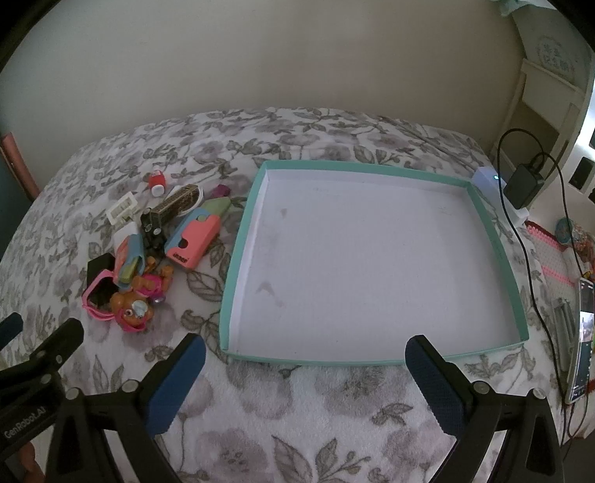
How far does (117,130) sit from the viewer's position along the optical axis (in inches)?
22.49

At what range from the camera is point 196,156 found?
37.9 cm

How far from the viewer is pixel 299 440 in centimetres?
13.9

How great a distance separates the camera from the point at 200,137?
1.399 feet

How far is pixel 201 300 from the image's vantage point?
219 mm

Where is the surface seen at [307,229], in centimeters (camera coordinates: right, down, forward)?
(1.1, -1.3, 26.3)

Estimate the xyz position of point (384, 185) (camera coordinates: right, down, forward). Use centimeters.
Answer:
(11.7, -7.8, 30.5)

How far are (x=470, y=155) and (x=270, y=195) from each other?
41.9 centimetres

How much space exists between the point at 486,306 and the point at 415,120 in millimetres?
473

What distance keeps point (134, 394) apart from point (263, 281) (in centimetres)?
17.5

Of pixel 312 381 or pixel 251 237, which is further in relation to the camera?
pixel 251 237

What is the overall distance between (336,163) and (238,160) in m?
0.16

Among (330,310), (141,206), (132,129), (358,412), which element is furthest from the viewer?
(132,129)

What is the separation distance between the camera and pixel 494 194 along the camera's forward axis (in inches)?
11.29

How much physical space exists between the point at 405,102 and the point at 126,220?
599mm

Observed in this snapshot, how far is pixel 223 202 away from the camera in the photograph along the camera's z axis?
0.917 feet

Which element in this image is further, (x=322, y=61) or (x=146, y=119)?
(x=146, y=119)

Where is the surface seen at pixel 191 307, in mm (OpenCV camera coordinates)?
(-105, 63, 214)

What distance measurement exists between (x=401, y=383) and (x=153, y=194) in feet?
1.28

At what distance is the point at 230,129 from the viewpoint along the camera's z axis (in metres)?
0.43

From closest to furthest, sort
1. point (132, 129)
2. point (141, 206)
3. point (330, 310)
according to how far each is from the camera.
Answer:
point (330, 310), point (141, 206), point (132, 129)

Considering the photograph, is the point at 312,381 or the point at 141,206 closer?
the point at 312,381

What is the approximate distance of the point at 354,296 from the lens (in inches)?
8.39
